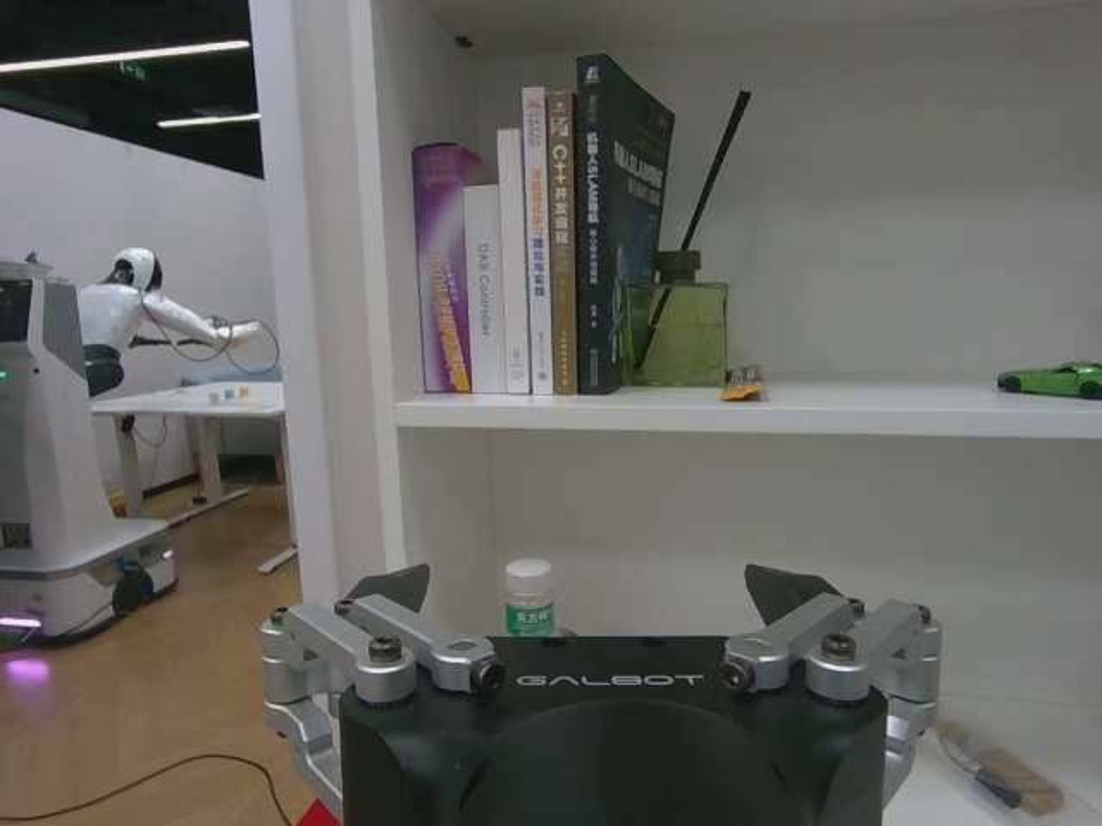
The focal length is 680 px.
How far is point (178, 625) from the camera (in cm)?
250.8
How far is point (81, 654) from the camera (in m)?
2.314
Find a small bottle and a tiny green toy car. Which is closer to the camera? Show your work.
Small bottle: at (529, 601), depth ≈ 55.9 cm
Tiny green toy car: at (1077, 377), depth ≈ 47.7 cm
Depths: 47.7 < 55.9
Closer: tiny green toy car
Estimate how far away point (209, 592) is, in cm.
279.0
